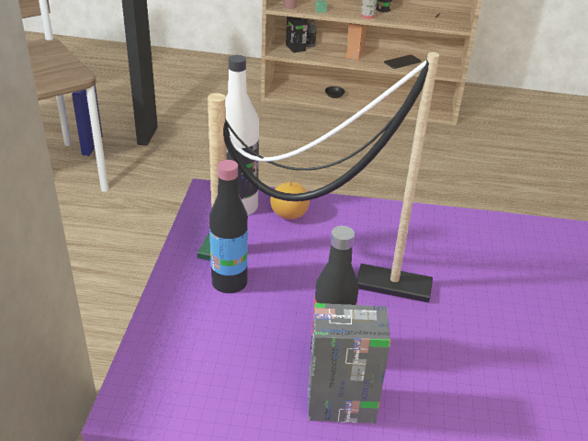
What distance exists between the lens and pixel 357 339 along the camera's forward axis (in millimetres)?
865

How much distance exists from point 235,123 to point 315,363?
1.595 ft

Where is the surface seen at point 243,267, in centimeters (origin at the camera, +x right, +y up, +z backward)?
(-8.1, -7.7, -114.0)

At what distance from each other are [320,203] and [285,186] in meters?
0.105

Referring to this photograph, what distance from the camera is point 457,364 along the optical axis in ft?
3.466

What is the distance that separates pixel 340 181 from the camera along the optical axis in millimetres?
1084

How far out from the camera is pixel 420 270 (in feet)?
4.013

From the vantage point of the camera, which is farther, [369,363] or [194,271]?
[194,271]

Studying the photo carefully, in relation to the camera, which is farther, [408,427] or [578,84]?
[578,84]

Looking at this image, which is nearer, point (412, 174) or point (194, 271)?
point (412, 174)

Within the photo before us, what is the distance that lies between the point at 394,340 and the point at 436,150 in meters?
2.021

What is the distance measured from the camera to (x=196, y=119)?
3.118m

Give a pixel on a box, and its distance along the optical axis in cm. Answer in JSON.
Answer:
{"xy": [347, 362], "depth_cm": 89.0}

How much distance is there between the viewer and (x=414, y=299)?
3.808 feet

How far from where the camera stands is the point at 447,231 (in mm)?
1316

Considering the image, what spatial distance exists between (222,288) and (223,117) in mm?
280

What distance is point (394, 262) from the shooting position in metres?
1.152

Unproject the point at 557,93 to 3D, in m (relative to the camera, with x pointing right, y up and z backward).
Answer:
(1.300, 0.628, -3.478)
